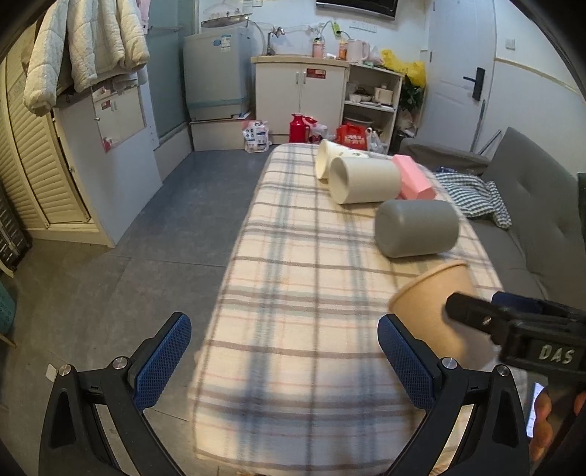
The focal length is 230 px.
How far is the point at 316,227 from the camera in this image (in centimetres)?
30.2

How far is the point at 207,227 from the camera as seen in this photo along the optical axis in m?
1.08

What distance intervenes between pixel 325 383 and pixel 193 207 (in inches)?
48.12

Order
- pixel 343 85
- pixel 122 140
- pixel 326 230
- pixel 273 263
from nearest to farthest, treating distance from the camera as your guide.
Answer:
1. pixel 273 263
2. pixel 326 230
3. pixel 122 140
4. pixel 343 85

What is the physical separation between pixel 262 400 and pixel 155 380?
4.58 inches

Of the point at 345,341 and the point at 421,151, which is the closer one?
the point at 345,341

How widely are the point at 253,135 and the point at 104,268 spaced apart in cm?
142.8

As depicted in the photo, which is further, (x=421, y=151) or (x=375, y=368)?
(x=421, y=151)

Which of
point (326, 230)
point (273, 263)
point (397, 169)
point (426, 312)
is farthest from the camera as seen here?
point (397, 169)

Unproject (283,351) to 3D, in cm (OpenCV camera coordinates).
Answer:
(-0.7, 9.8, 18.0)

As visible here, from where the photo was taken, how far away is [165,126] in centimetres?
134.0

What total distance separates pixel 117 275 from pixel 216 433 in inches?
39.93

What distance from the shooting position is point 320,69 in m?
1.41

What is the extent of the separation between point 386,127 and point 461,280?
2136 mm

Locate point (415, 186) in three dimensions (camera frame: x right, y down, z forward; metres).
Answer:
(0.202, -0.086, 0.329)

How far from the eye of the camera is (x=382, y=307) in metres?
0.22

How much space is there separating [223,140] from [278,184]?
65.76 inches

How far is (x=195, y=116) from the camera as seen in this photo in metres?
1.60

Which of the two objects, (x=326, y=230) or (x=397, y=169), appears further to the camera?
(x=397, y=169)

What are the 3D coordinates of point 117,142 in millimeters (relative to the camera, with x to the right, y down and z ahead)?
(-899, -512, 840)

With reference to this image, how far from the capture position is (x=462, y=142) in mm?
1168

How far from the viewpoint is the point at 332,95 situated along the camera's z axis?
61.24 inches

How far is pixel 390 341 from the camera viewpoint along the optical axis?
3.69 inches
